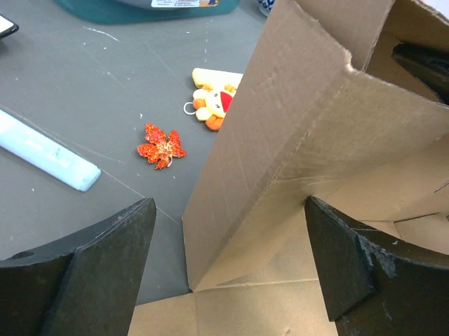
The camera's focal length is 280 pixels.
1. Is my hand nearer to the cardboard at pixel (x=326, y=112) or to the light blue highlighter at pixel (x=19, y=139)? Answer in JSON.
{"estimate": "cardboard"}
